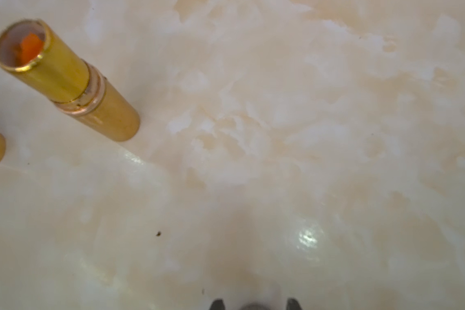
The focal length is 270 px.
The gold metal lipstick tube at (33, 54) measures 1.7 centimeters across.
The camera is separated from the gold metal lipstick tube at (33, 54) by 7.9 centimeters.
